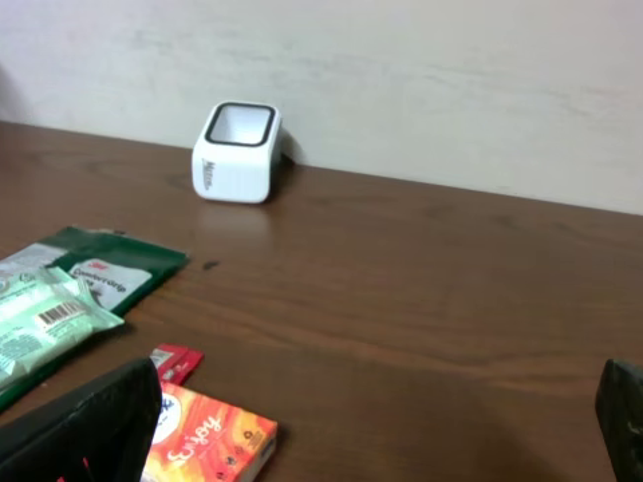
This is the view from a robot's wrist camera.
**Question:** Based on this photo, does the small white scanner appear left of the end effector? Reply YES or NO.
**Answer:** YES

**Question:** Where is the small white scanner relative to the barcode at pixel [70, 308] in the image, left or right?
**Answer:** right

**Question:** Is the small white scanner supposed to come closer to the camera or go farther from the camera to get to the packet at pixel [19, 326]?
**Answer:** closer

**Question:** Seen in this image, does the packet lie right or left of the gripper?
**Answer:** left

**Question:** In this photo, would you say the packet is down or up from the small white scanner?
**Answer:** down

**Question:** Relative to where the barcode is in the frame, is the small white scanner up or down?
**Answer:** up

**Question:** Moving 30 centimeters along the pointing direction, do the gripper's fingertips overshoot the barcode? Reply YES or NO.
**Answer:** YES

